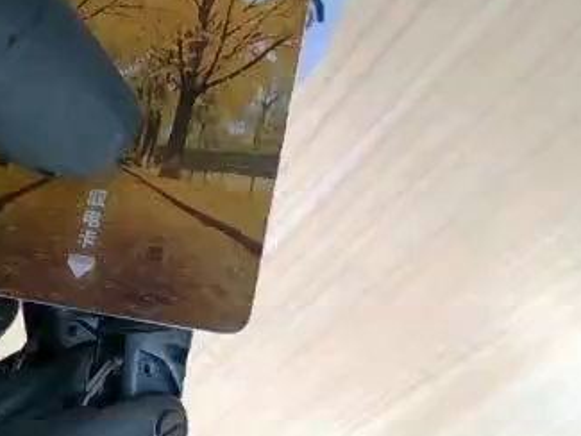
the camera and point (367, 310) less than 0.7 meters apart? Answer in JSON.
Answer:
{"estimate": true}
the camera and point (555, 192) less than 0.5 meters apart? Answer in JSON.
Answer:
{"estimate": true}
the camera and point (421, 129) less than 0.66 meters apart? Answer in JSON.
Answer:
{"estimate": true}
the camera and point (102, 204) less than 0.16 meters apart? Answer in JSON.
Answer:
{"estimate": true}
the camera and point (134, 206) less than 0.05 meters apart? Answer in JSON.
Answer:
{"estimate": false}
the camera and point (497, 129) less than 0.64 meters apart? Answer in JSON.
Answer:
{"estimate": true}
